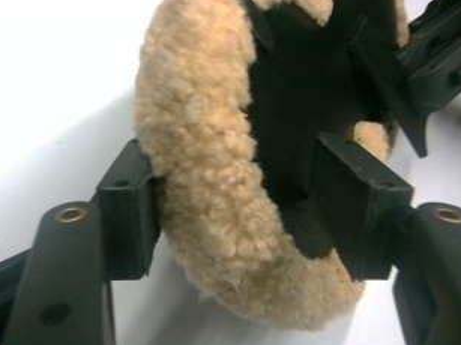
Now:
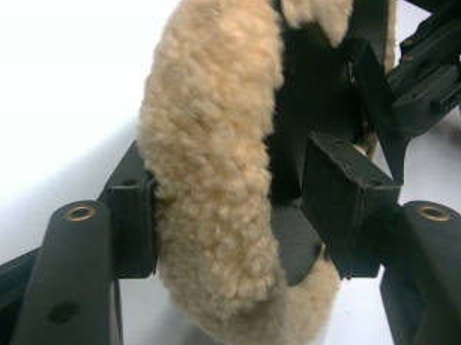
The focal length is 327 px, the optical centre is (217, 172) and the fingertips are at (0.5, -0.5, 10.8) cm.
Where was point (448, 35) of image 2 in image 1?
[459, 12]
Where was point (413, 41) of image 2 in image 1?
[422, 21]
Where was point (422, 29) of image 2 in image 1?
[431, 9]
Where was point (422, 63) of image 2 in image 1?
[433, 41]
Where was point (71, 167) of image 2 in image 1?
[78, 131]
